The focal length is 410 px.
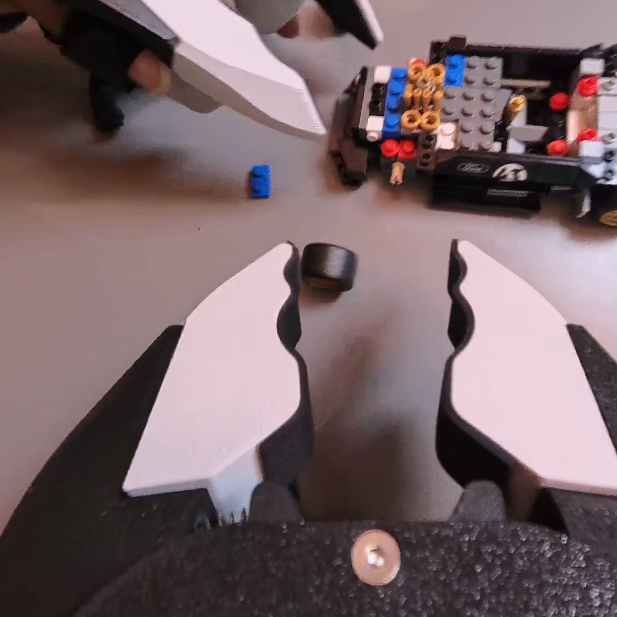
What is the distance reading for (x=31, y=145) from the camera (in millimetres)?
229

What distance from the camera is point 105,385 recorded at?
19.6cm

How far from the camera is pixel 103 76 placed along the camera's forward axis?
0.501 feet

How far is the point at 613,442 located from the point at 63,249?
0.748ft

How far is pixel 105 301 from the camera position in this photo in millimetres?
203

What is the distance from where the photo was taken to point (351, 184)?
0.184 metres

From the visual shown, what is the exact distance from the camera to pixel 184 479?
69 mm

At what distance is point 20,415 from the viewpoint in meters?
0.202

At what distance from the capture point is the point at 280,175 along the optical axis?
19.6 cm

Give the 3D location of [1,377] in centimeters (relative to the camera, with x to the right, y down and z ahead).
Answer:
(-12.9, 2.7, 20.7)

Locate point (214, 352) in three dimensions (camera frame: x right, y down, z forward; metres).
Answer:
(-0.018, 0.008, 0.090)

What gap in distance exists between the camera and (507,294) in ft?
0.310

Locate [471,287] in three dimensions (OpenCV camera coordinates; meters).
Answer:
(0.043, -0.006, 0.098)

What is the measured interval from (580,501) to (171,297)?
17.5 cm
